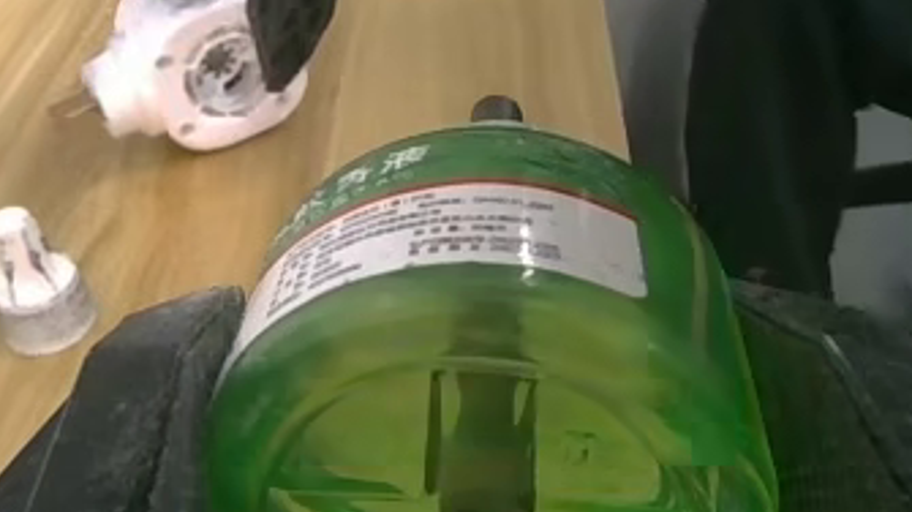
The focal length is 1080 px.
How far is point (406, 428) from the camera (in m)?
0.079
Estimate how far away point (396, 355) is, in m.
0.075
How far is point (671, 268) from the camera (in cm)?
8.2
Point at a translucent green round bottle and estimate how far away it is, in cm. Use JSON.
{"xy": [491, 477], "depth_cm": 8.0}
